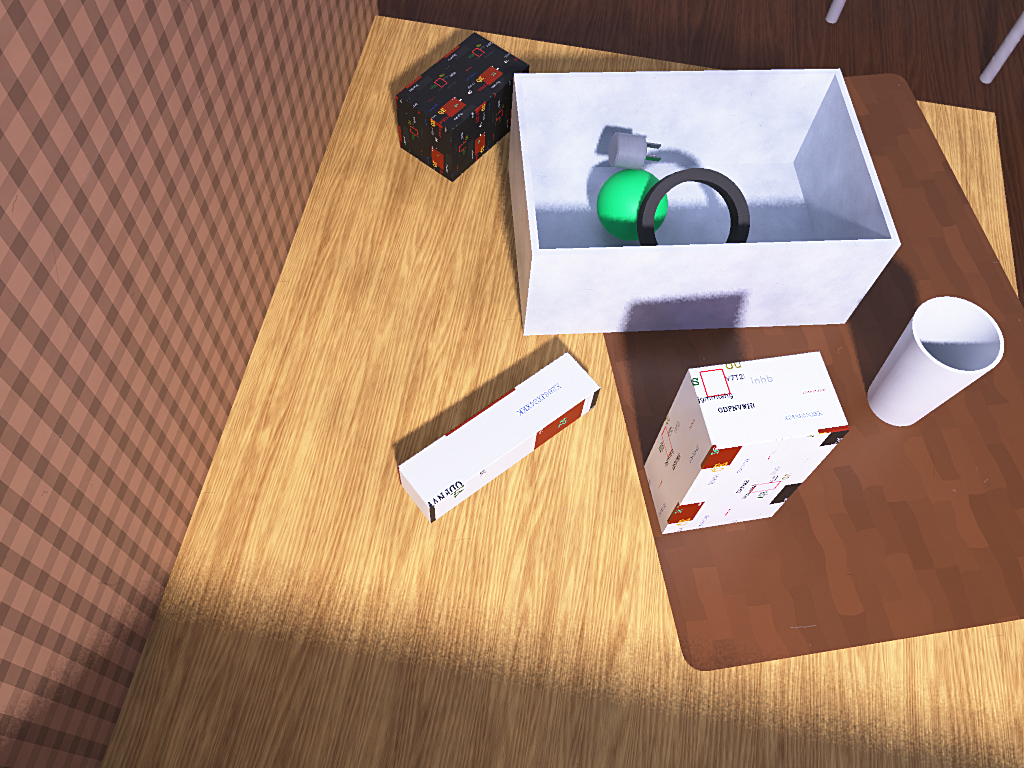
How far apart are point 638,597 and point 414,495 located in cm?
19.3

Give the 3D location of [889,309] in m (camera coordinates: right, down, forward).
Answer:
(0.355, -0.070, 0.824)

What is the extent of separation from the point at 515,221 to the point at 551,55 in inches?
9.98

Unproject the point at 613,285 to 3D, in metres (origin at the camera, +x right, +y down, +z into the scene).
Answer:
(0.085, -0.082, 0.731)

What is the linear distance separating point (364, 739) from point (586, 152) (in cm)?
56.9

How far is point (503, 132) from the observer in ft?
2.947

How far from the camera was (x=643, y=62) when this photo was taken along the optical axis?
3.172 ft

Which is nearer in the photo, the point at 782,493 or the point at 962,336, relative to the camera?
the point at 782,493

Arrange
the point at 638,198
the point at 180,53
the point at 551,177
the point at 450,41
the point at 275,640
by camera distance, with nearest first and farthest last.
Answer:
1. the point at 180,53
2. the point at 275,640
3. the point at 638,198
4. the point at 551,177
5. the point at 450,41

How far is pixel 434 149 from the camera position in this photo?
0.852 meters

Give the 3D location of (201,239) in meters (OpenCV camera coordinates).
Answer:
(-0.222, -0.103, 0.626)

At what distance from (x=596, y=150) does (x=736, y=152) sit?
0.144m

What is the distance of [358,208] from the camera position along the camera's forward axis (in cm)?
85.3

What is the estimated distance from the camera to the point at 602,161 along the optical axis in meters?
0.880

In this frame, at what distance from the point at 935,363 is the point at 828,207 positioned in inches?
8.69

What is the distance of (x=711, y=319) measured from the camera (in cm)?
79.1

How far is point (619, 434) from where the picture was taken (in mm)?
750

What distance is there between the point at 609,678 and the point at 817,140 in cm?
53.9

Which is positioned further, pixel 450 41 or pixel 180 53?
pixel 450 41

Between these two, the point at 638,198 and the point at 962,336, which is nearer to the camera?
the point at 962,336

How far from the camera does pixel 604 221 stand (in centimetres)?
81.4

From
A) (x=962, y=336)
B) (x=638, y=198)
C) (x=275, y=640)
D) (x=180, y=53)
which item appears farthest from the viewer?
(x=638, y=198)

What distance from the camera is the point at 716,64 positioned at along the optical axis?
201.7 cm
